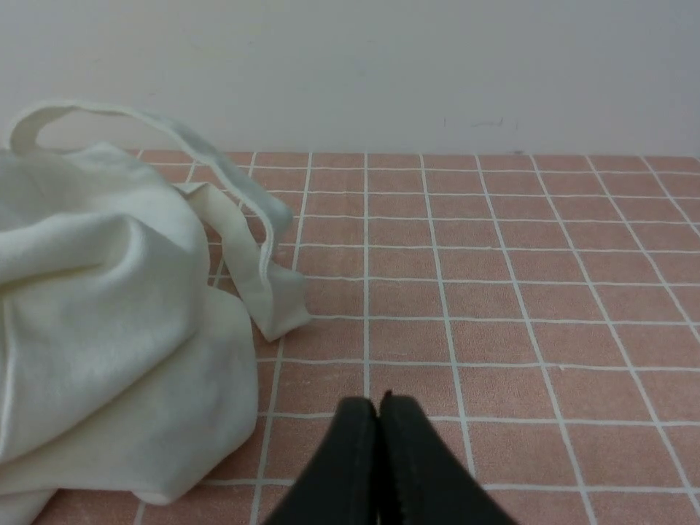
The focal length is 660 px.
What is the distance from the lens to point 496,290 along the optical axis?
1.400ft

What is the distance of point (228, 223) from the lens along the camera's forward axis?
42.8cm

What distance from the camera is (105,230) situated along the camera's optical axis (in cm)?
26.7

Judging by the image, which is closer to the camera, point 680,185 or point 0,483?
point 0,483

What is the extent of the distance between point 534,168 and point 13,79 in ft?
1.403

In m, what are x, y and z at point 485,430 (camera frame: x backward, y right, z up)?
(-0.331, 0.068, -0.084)

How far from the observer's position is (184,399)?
27.8cm

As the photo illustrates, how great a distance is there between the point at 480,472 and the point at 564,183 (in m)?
0.314

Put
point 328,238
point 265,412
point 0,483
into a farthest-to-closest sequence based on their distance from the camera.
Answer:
point 328,238, point 265,412, point 0,483

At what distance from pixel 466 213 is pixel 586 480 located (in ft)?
0.786

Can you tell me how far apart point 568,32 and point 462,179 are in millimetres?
136

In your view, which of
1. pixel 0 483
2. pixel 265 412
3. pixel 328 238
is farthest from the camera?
pixel 328 238

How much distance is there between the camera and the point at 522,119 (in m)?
0.564

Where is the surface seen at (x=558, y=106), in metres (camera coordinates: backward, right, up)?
(-0.558, 0.174, 0.131)

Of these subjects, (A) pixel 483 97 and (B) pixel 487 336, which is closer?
(B) pixel 487 336

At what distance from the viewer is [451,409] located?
0.340 metres

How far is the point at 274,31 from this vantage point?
0.496 metres

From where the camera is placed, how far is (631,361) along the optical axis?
1.238ft

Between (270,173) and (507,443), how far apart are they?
300 mm

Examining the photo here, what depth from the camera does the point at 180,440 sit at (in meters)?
0.274

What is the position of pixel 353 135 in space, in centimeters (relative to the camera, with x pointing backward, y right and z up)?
(-56.5, 0.3, 10.8)

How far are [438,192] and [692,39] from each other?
230 mm

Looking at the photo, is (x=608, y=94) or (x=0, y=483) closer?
(x=0, y=483)
